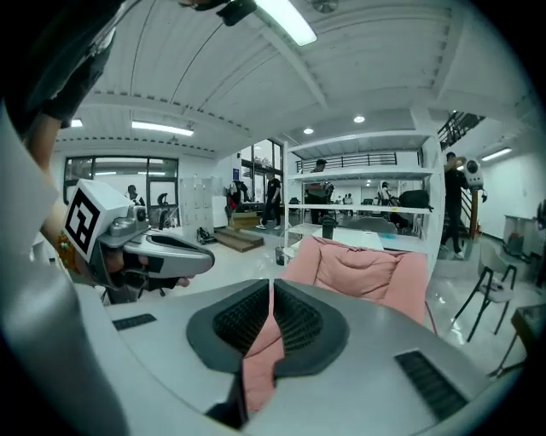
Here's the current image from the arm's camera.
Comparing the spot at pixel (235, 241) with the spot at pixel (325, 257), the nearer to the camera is the spot at pixel (325, 257).
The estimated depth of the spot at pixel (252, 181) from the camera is 5.43 m.
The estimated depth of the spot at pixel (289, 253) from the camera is 1.48 m.
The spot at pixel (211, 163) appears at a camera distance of 4.23 m.
